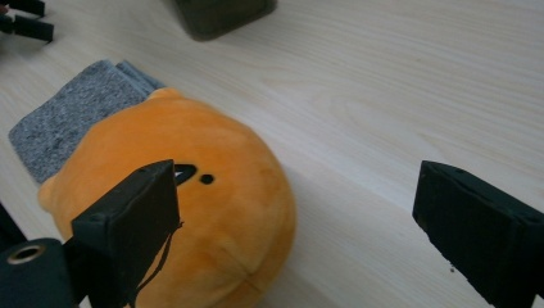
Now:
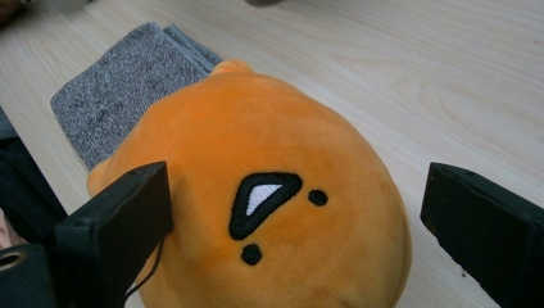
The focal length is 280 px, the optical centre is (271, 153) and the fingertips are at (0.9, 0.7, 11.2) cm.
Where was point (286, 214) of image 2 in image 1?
[181, 190]
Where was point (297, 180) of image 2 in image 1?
[192, 168]
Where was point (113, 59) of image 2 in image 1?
[69, 93]
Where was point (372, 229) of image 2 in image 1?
[247, 198]
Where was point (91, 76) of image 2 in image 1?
[48, 109]
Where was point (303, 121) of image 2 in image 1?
[206, 129]
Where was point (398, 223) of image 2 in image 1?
[273, 196]
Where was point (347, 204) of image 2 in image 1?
[228, 182]
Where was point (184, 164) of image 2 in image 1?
[110, 167]
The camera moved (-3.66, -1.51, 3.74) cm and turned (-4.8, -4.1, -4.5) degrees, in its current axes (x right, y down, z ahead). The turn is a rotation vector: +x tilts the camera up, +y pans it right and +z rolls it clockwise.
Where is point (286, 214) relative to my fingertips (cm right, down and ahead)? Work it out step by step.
Same point in image 1: (181, 190)
Lens distortion: small
Without the rotation = (181, 190) rotated by (4.8, 4.1, 4.5) degrees = (202, 160)
Disparity in x = 202 - 286 = -84 px
Pixels from centre = 202 - 271 = -69 px
Depth = (focal length × move right - pixels from centre × move ahead) / disparity = (280 × (-3.66) - (-69) × 3.74) / (-84) = (-1024.8 - (-258.06)) / (-84) = -766.74 / (-84) = 9.1 cm
Right of the camera = (x - centre x) × depth / focal length = (286 - 271) × 9.1 / 280 = 0.5 cm
Down from the camera = (y - centre y) × depth / focal length = (214 - 153) × 9.1 / 280 = 2.0 cm
Offset = (right, down, depth) - fingertips = (0.5, 2.0, 9.1) - (0.9, 0.7, 11.2) = (-0.4, 1.3, -2.1) cm
Between the fingers? yes
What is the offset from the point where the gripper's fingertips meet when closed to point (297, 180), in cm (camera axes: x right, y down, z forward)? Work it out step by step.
Same point in image 1: (192, 168)
Lens distortion: small
Without the rotation = (192, 168) rotated by (4.8, 4.1, 4.5) degrees = (213, 139)
Disparity in x = 213 - 297 = -84 px
Pixels from centre = 213 - 271 = -58 px
Depth = (focal length × move right - pixels from centre × move ahead) / disparity = (280 × (-3.66) - (-58) × 3.74) / (-84) = (-1024.8 - (-216.92)) / (-84) = -807.88 / (-84) = 9.6 cm
Right of the camera = (x - centre x) × depth / focal length = (297 - 271) × 9.6 / 280 = 0.9 cm
Down from the camera = (y - centre y) × depth / focal length = (180 - 153) × 9.6 / 280 = 0.9 cm
Offset = (right, down, depth) - fingertips = (0.9, 0.9, 9.6) - (0.9, 0.7, 11.2) = (0.0, 0.2, -1.6) cm
Between the fingers? yes
